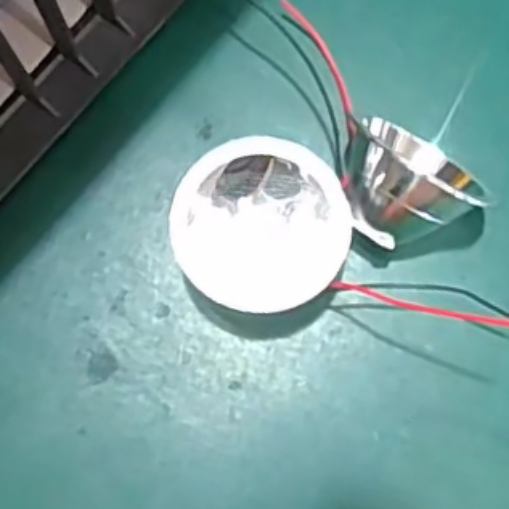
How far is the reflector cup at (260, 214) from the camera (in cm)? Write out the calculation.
Edges: (168, 224), (352, 225)
True span ~ 5.0 cm
Span in pixels = sqrt((352 - 168)**2 + (225 - 224)**2) = 184 px
Focal length ~ 900 px
Depth = focal length * true span / span in pixels = 900 * 5.0 / 184 = 24.5 cm
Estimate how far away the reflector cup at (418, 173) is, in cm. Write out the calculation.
Edges: (346, 194), (489, 194)
True span ~ 3.9 cm
Span in pixels = 489 - 346 = 143 px
Depth = focal length * true span / span in pixels = 900 * 3.9 / 143 = 24.5 cm
